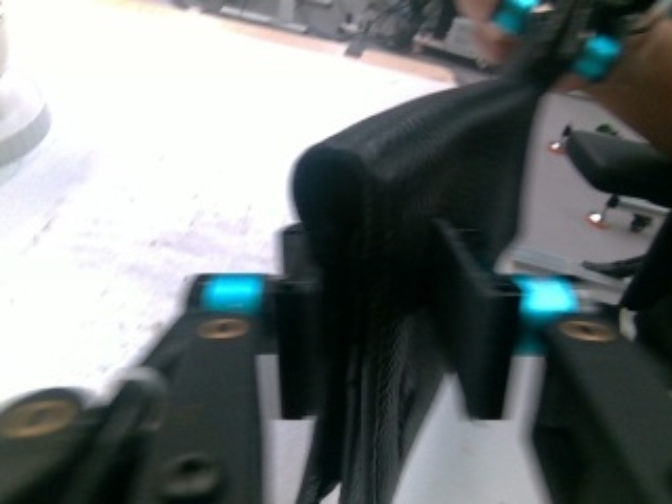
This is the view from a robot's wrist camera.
Q1. how far is it pixel (175, 118) to pixel (49, 353)
Measure in mm.
A1. 216

Q2. Give the depth of pixel (101, 177) relative to the camera. Measure in mm.
A2. 278

Q3. camera to pixel (175, 118) distance pls
Measure in mm.
A3. 347

Q4. How far back from the lens is pixel (198, 305) (mm)?
A4. 86

Q5. For this image, determine the depth of pixel (49, 353). Measure in mm.
A5. 185

Q6. For this image, is pixel (570, 213) less than 3000 millimetres away from the camera? Answer yes or no.
A6. yes

